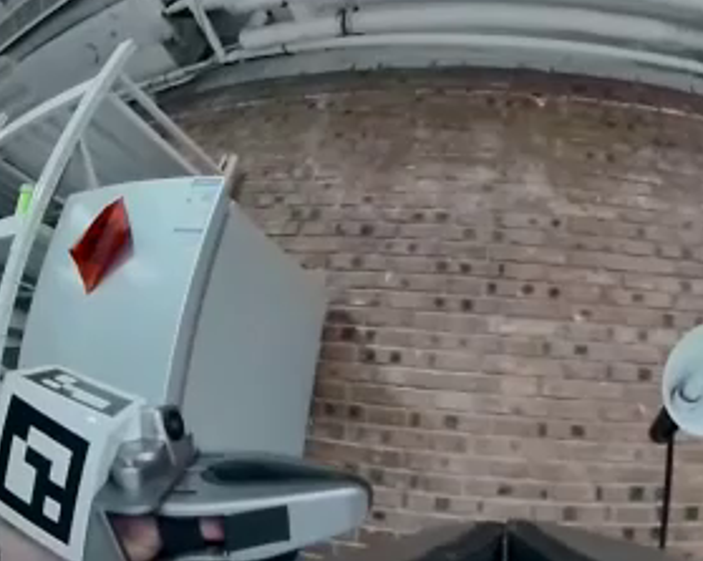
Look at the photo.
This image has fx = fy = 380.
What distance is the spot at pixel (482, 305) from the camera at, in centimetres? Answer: 108.3
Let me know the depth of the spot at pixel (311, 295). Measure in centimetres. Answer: 110.9
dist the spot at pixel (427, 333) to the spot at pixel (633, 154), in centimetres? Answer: 98.5
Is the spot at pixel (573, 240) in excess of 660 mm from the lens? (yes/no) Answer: yes
